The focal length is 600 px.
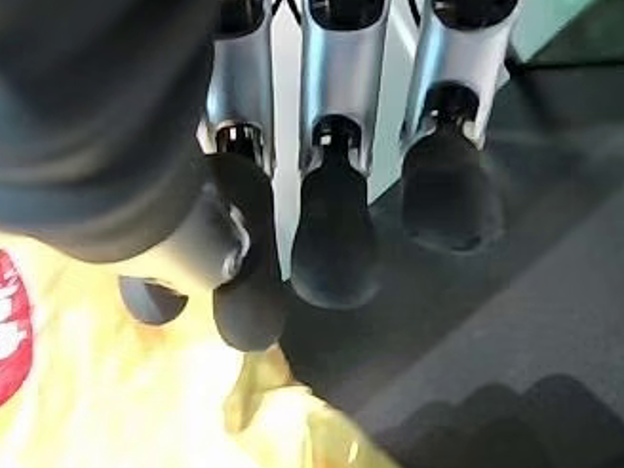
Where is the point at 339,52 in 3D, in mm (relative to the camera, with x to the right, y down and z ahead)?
(5, -38, 133)

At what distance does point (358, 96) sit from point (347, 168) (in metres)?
0.02

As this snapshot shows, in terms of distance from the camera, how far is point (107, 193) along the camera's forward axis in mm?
64

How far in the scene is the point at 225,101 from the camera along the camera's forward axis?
0.435 ft

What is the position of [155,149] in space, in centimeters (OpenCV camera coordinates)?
(-1.7, -0.9, 6.6)

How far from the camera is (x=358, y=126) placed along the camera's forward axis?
5.65 inches

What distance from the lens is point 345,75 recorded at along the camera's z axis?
0.14 m

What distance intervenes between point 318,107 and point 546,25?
353mm

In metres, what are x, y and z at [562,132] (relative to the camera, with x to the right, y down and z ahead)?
(0.129, -0.052, 0.342)

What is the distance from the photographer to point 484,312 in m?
0.27

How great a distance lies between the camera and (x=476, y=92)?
13.4 cm

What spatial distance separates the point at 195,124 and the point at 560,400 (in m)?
0.18

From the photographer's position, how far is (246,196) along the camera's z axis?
0.381ft

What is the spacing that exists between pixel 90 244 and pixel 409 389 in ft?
0.69

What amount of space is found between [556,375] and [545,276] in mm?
54

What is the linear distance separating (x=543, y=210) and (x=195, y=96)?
0.846ft

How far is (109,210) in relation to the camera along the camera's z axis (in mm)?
67

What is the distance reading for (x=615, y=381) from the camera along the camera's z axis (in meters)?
0.21
